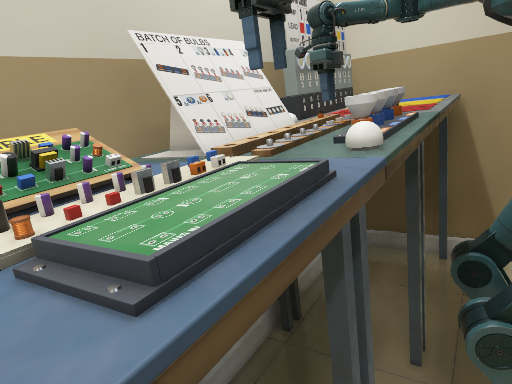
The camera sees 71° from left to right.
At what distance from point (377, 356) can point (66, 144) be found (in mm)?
1194

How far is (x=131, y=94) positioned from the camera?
0.879 meters

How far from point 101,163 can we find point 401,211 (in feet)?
5.779

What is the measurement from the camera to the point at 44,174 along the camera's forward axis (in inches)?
19.37

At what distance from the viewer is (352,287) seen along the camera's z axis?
0.543 meters

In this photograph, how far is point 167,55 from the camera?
0.779 m

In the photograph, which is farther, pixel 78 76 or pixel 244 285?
pixel 78 76

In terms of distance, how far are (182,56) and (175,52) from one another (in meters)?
0.018

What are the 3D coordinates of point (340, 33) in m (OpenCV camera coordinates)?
(0.400, -0.749, 1.703)

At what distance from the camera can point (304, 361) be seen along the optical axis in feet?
4.200

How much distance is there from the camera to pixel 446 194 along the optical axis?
1758 millimetres

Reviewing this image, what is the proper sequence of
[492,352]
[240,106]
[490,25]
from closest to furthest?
[492,352] < [240,106] < [490,25]

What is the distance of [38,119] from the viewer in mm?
700

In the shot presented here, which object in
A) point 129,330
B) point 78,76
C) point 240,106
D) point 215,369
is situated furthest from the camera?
point 215,369

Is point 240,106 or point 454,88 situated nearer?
point 240,106

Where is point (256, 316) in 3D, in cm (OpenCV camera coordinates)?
(0.0, 7.8, 22.6)

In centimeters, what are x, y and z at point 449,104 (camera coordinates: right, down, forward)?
(65.3, -29.5, 121.7)

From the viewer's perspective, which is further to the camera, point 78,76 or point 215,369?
point 215,369

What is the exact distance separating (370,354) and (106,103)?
2.480 ft

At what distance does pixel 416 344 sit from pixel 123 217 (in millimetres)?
1184

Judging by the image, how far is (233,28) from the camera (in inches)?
47.88

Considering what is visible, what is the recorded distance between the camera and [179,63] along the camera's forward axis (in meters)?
0.795

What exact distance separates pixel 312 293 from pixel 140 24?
1327mm
